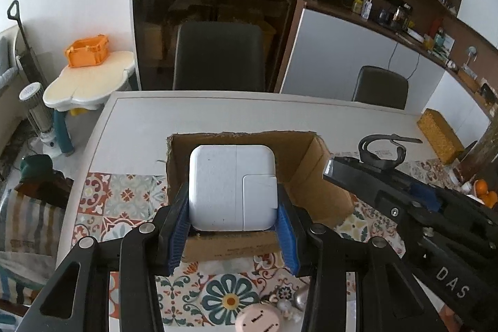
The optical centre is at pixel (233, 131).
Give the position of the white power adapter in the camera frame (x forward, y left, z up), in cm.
(10.5, 0.0, -2.3)
